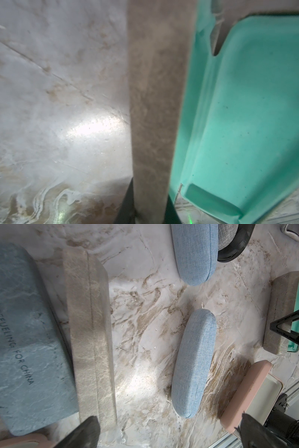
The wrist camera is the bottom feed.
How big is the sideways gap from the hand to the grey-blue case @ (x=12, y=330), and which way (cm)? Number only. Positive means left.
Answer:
13.5
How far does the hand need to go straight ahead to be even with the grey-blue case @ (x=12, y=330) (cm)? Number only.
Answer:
5.2
